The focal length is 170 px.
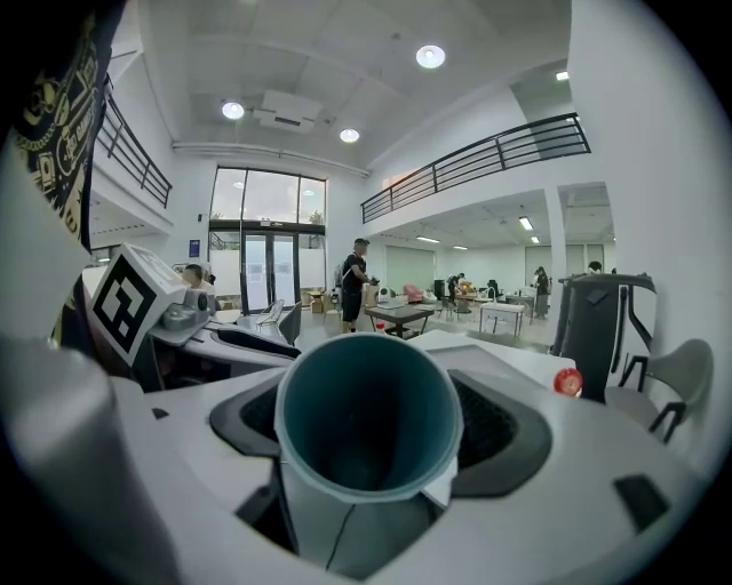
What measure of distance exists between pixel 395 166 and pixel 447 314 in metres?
4.767

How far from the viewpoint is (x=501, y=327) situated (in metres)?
2.793

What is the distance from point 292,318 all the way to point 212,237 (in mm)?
4768

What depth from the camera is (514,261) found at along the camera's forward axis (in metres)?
4.995

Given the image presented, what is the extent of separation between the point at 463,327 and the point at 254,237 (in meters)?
6.106

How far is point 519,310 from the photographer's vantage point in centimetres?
233.8

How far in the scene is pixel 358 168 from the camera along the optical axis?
5.258 metres

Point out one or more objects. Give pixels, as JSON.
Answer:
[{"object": "cup", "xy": [367, 423]}]

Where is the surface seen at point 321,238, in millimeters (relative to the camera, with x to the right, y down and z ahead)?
(-1589, -1749, 5533)

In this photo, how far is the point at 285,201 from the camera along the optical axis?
4.785 meters

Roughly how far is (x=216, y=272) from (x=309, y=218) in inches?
128.33

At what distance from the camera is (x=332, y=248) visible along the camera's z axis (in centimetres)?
550.6

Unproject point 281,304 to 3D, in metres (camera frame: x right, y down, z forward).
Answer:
(-1.248, 0.199, 2.307)

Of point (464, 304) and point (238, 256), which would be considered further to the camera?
point (464, 304)

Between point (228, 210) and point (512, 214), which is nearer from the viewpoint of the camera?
point (512, 214)

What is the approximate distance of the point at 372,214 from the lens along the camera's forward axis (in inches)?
216.49

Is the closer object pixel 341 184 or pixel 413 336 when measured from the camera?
pixel 413 336

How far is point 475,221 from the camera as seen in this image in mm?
3787
